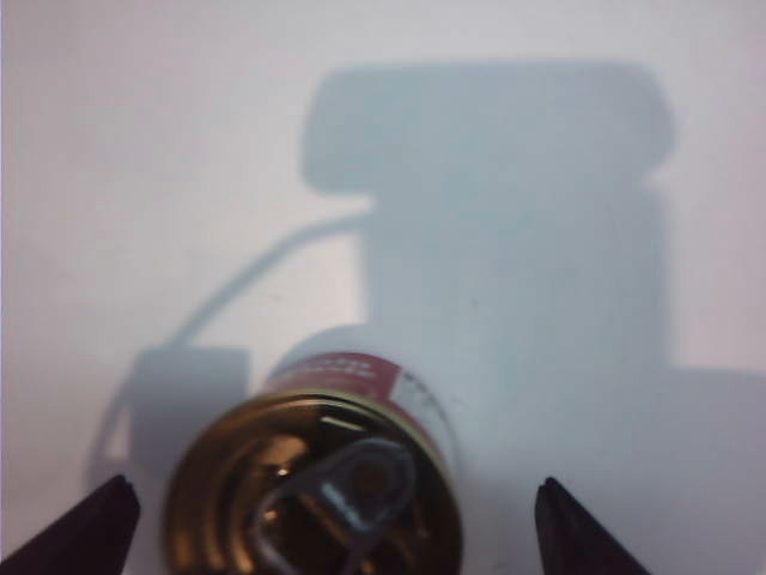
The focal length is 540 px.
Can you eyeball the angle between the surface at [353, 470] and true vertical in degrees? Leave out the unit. 85
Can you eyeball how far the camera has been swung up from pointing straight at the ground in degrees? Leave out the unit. 8
